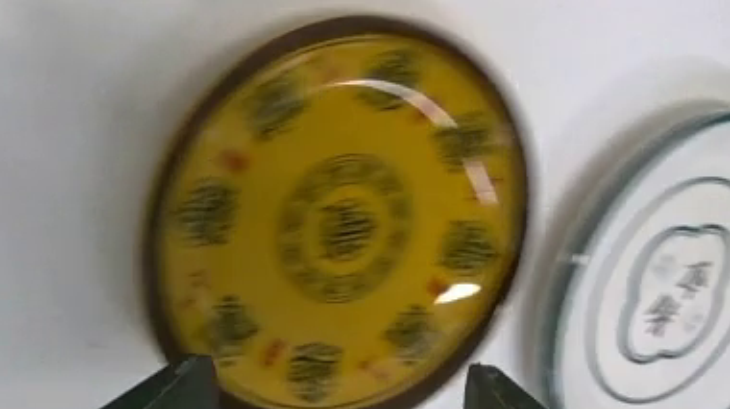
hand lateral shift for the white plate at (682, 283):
Right: 15.9 cm.
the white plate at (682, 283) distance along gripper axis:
15.5 cm.
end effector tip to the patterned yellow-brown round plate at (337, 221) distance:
12.2 cm.
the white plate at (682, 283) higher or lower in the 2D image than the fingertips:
Higher.
